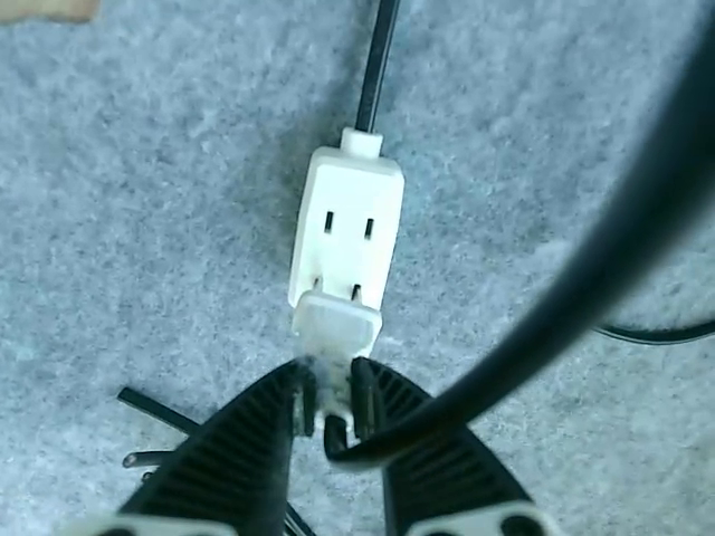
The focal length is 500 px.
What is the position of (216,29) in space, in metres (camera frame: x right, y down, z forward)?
(-0.042, -0.066, 0.139)

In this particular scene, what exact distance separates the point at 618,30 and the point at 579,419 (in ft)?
0.467

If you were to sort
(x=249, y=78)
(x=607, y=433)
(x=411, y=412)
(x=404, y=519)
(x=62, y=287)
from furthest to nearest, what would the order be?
(x=607, y=433) → (x=62, y=287) → (x=249, y=78) → (x=411, y=412) → (x=404, y=519)

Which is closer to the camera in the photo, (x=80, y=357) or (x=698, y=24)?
(x=698, y=24)

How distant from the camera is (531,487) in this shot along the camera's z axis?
21.7 centimetres

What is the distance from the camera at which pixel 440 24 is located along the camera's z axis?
143 mm

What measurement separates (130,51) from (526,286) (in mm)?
143

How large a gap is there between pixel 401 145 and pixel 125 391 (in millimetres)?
131

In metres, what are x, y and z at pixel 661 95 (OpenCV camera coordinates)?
(0.089, -0.053, 0.155)

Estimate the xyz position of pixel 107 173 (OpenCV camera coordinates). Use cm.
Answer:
(-7.9, -2.9, 15.3)

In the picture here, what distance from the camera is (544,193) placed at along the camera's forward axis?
165 millimetres

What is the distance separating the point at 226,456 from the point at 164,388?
109 millimetres

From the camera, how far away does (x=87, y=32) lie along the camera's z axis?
0.137 metres

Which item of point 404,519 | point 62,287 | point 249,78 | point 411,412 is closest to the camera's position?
point 404,519

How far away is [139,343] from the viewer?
0.581 ft

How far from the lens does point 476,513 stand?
77 millimetres

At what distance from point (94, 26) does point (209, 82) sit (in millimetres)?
32

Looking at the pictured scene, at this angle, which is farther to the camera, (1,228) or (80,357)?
(80,357)

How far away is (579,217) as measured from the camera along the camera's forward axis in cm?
16.9

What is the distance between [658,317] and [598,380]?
0.032 metres

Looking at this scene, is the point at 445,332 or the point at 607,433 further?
the point at 607,433

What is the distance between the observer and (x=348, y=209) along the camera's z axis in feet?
0.473

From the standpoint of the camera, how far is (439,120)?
6.04 inches
